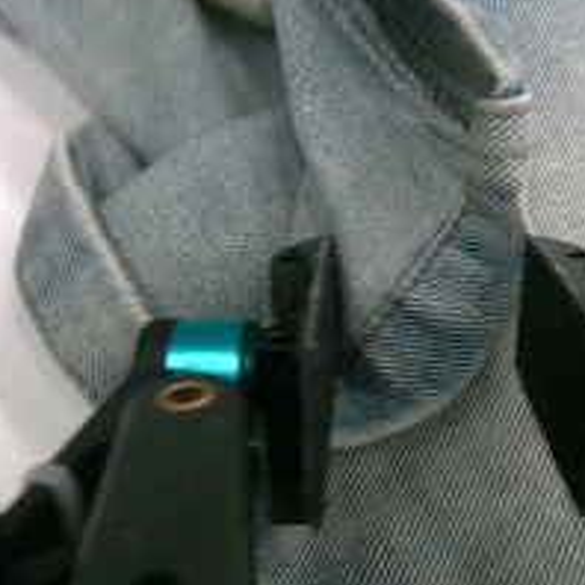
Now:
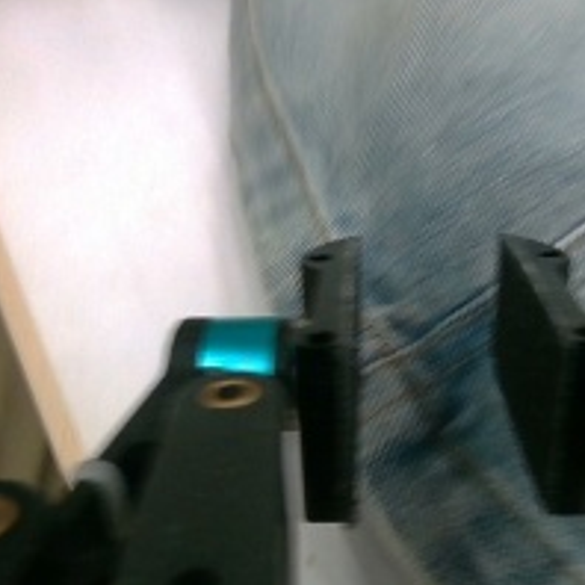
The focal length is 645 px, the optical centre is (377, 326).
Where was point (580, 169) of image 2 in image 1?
[196, 128]
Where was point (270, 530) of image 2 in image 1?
on the gripper
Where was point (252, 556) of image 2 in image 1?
on the gripper
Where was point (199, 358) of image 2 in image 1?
on the gripper
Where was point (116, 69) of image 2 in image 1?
out of view
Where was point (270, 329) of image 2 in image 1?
on the gripper
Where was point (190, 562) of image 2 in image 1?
on the gripper
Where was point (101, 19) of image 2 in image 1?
out of view
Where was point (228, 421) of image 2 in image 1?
on the gripper
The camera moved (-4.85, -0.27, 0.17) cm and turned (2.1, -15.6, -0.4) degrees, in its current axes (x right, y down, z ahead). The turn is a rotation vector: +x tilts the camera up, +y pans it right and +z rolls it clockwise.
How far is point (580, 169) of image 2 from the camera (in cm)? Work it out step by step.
In image 1: (196, 128)
Lens distortion: small
Without the rotation = (196, 128) rotated by (-2.1, 15.6, 0.4) degrees = (378, 160)
Disparity in x = 378 - 580 = -202 px
Pixels from centre = 378 - 377 = 1 px
Depth = (focal length × move right - pixels from centre × move ahead) / disparity = (645 × (-4.85) - 1 × 0.17) / (-202) = (-3128.25 - 0.17) / (-202) = -3128.42 / (-202) = 15.5 cm
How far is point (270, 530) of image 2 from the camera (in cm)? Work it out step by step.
In image 1: it moves with the camera, so can't triangulate
Estimated depth ≈ 5.4 cm
